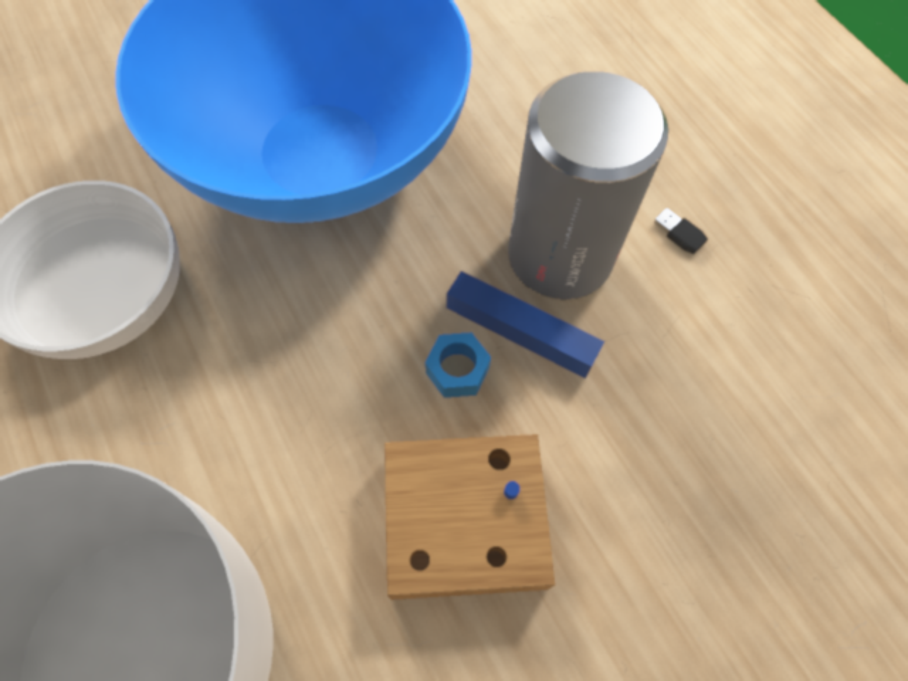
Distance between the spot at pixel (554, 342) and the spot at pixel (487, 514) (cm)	10 centimetres
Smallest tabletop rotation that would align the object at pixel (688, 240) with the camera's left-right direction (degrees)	46°
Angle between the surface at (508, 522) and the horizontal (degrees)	0°
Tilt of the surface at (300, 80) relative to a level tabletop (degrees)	36°
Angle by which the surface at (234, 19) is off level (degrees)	58°
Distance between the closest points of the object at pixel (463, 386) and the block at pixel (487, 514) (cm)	3 centimetres
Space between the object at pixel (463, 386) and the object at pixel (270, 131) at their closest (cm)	8 centimetres
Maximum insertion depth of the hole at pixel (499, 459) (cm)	2 centimetres
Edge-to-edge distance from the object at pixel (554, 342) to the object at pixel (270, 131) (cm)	6 centimetres
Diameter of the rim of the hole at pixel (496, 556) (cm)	1 centimetre
